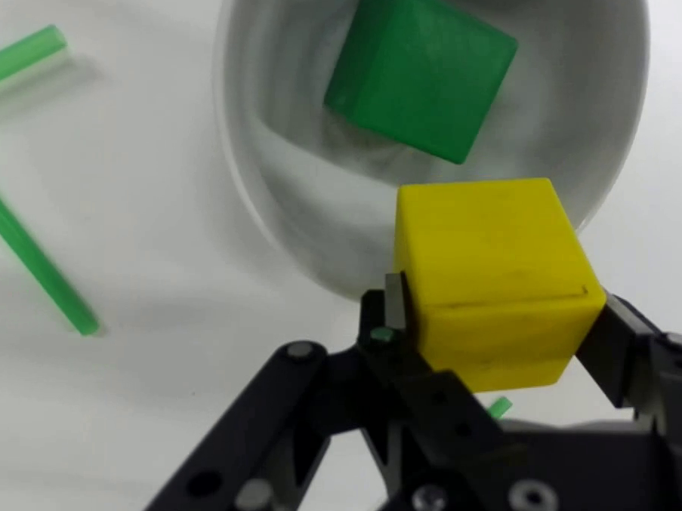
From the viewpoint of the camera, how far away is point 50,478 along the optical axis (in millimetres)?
271

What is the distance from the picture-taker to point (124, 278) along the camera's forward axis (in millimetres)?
244

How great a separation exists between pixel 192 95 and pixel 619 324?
184 millimetres

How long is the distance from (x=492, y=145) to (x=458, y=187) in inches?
3.40

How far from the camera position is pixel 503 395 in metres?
0.335

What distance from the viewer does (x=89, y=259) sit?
9.33 inches

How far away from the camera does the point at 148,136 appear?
0.224 meters

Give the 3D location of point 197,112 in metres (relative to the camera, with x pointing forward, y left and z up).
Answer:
(0.226, 0.060, 0.061)

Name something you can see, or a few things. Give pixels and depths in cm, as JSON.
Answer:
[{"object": "green block", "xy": [432, 74], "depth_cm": 18.2}, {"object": "yellow block", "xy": [500, 281], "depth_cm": 13.9}]

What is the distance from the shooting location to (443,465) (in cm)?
7.8

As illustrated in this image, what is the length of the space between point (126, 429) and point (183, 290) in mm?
81

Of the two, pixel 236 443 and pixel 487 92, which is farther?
pixel 487 92

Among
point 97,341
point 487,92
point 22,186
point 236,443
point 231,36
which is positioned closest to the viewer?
point 236,443

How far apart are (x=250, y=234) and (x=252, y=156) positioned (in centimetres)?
7.2

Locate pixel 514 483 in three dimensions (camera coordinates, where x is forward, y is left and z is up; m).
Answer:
(0.071, -0.025, -0.032)

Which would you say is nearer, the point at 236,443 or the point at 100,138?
the point at 236,443

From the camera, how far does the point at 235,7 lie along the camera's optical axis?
0.473 feet

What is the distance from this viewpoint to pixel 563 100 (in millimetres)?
211
